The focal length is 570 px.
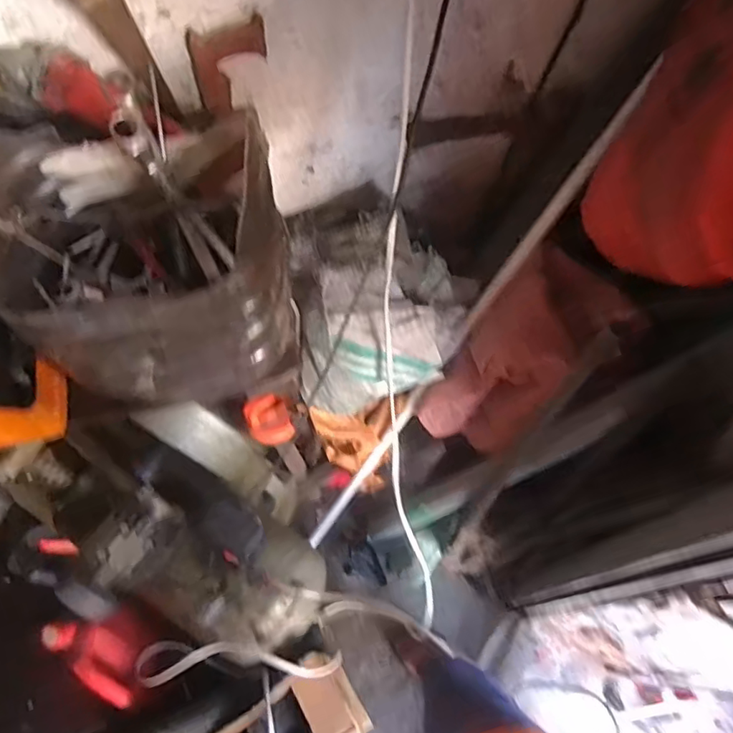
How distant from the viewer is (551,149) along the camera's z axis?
1001mm

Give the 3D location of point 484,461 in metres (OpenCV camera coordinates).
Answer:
(0.227, 0.188, 1.083)

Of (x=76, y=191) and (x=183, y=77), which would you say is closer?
(x=76, y=191)

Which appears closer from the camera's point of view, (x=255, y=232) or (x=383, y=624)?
(x=255, y=232)

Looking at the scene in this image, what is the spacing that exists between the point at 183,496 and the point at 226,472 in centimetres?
19.7

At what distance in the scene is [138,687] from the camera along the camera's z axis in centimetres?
100.4

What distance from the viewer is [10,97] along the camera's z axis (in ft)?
2.317

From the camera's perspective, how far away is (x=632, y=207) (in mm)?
613

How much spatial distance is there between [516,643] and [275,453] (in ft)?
2.191

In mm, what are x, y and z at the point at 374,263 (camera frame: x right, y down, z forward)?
(12, -160, 920)

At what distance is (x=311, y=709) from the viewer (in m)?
0.978

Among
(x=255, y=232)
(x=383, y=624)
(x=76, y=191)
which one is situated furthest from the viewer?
(x=383, y=624)

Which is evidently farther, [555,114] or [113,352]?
[555,114]

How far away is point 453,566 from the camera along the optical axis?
4.221 feet

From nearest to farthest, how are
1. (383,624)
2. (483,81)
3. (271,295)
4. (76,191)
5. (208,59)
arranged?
(271,295)
(76,191)
(208,59)
(483,81)
(383,624)

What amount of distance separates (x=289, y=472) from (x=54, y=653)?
1.893 ft

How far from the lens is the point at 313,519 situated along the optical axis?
1.427 meters

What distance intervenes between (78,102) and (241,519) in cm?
60.9

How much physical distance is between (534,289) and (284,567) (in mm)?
667

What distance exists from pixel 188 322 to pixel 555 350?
0.547 m

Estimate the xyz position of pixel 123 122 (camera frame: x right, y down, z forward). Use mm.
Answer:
(-223, -221, 536)

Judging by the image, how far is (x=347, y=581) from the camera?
1344mm

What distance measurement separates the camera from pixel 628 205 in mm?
621
